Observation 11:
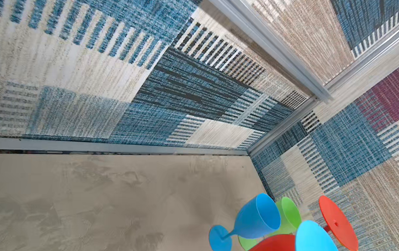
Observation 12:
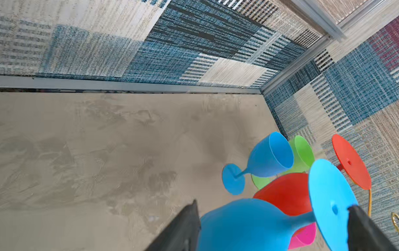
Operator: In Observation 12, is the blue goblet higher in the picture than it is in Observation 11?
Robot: Yes
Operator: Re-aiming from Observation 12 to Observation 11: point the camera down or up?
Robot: Up
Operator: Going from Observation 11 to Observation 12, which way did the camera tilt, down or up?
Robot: Down
